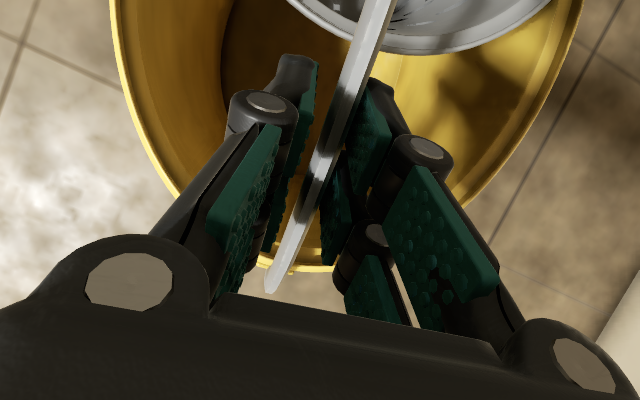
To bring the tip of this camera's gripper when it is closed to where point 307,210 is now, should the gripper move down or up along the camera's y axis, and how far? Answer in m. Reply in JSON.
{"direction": "down", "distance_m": 0.020}

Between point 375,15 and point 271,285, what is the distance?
13.0cm

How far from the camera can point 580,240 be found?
57.7 centimetres

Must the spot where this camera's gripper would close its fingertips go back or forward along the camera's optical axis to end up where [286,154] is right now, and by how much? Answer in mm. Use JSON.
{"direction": "back", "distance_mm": 40}

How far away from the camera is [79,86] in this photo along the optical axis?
438mm

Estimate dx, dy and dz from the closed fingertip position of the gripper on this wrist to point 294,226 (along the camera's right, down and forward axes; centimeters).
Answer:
(-0.9, 2.6, 1.1)

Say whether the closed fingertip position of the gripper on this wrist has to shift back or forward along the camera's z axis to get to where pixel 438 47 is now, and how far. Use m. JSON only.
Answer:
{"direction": "forward", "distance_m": 0.075}

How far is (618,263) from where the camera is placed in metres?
0.596

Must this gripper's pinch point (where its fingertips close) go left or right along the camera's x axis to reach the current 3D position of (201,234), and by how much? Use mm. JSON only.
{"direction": "left", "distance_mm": 16}

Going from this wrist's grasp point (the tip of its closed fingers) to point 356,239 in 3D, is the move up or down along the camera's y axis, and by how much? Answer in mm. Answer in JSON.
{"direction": "down", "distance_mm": 28}

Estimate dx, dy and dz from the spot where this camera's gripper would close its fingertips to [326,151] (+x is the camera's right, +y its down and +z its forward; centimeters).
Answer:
(0.3, 0.1, -1.0)

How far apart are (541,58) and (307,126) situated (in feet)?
0.758

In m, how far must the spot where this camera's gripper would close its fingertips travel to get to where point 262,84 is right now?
0.366

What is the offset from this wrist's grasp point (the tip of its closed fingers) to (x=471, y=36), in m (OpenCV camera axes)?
(0.086, -0.075, 0.077)

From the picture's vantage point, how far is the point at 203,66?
0.366 metres

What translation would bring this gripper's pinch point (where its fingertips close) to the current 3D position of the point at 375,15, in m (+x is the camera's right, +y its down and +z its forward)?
(0.016, -0.034, -0.029)

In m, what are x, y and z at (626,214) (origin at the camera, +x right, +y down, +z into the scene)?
(0.485, 0.023, 0.580)

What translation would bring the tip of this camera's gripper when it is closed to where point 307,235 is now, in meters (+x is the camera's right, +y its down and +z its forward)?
(-0.009, 0.043, 0.144)

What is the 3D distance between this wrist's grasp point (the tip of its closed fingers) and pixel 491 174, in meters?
0.163
